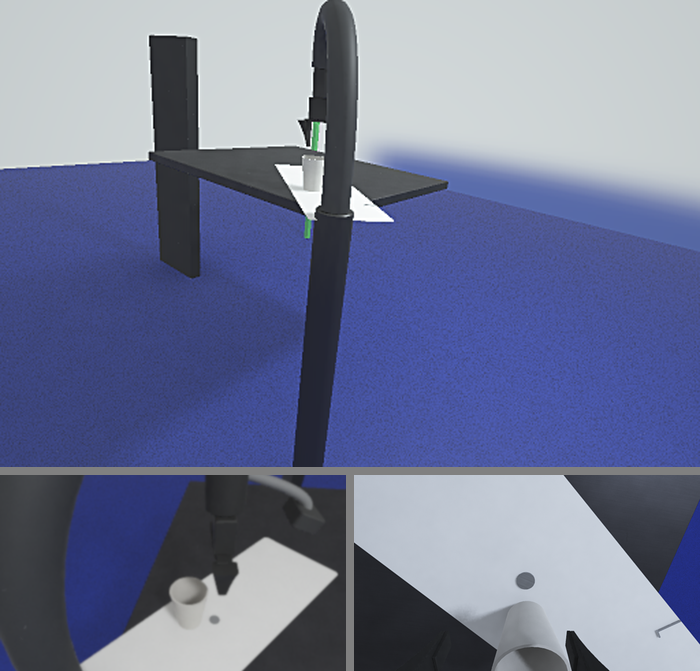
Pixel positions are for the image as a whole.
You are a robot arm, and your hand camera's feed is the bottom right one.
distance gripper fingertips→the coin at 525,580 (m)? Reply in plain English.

From the fingertips, the distance to the coin at 525,580 comes to 0.110 metres.

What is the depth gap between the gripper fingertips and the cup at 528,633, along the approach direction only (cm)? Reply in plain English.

Depth-wise, along the approach, the cup at 528,633 lies in front of the fingers by 3.5 centimetres.

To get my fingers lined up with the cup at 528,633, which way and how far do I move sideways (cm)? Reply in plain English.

With respect to the gripper tips, the lateral displacement of the cup at 528,633 is 1.4 centimetres right.

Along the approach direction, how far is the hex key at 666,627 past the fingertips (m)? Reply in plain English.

Along the gripper's pointing direction, the hex key at 666,627 lies ahead of the fingertips by 0.112 metres.

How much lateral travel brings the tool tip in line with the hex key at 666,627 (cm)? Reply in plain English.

The lateral offset of the hex key at 666,627 from the gripper fingertips is 20.4 centimetres right.

